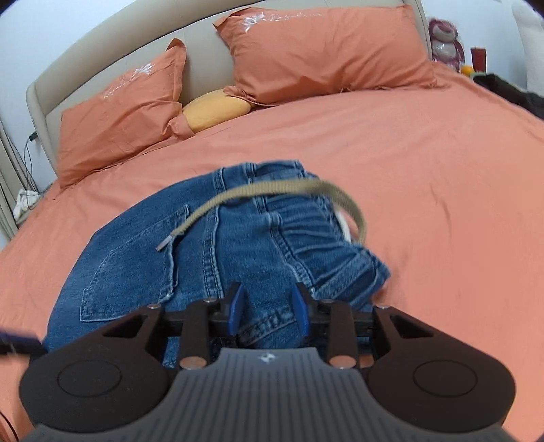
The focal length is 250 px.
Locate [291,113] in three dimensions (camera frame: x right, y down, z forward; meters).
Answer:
(0.049, -0.261, 0.519)

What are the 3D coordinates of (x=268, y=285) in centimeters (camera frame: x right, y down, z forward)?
(-0.1, 3.0, 13.9)

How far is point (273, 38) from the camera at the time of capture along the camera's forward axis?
557 millimetres

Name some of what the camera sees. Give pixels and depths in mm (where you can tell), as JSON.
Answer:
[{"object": "dark garment", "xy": [510, 92]}, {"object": "beige headboard", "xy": [102, 68], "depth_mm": 752}, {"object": "khaki drawstring", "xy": [272, 190], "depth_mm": 204}, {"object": "yellow cushion", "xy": [214, 109], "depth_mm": 636}, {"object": "orange bedsheet", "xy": [425, 170], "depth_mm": 258}]

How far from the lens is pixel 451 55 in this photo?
2.161 ft

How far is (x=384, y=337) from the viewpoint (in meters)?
0.068

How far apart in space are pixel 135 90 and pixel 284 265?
0.786 metres

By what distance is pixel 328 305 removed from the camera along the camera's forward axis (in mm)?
93

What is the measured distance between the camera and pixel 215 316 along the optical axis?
0.296 feet

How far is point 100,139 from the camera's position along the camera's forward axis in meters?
0.652

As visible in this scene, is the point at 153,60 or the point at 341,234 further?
the point at 153,60

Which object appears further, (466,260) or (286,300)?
(466,260)

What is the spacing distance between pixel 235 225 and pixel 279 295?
0.065 metres

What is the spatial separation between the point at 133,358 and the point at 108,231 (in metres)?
0.249

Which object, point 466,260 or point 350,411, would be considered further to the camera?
point 466,260

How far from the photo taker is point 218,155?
0.442 metres

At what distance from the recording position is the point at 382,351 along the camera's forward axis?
0.219 feet

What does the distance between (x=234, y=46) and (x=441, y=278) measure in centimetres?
81.7
